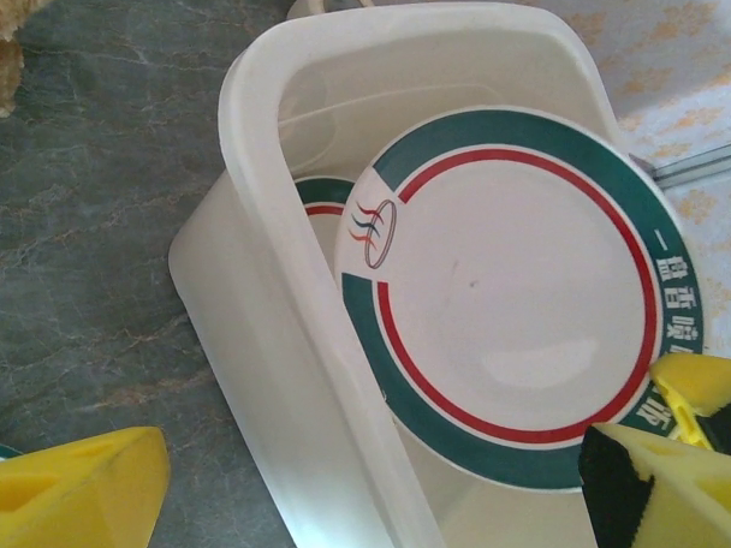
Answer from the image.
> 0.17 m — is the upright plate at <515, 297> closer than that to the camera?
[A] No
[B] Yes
A
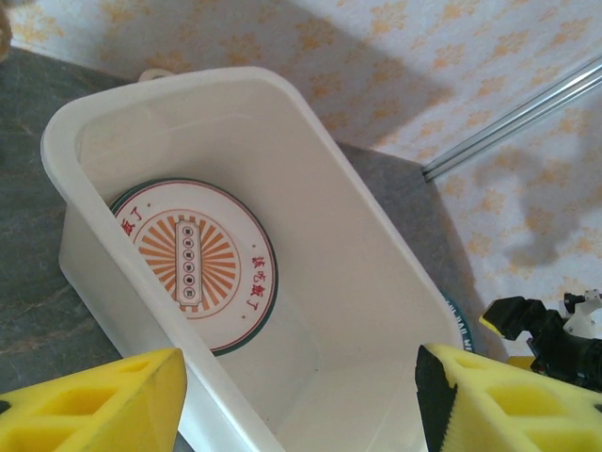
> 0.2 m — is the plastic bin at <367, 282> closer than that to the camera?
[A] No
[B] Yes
A
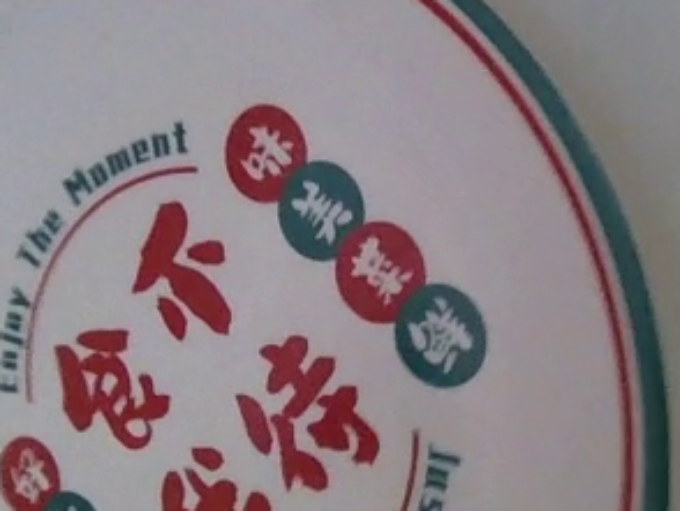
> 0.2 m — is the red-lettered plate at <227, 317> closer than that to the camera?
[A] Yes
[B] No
A
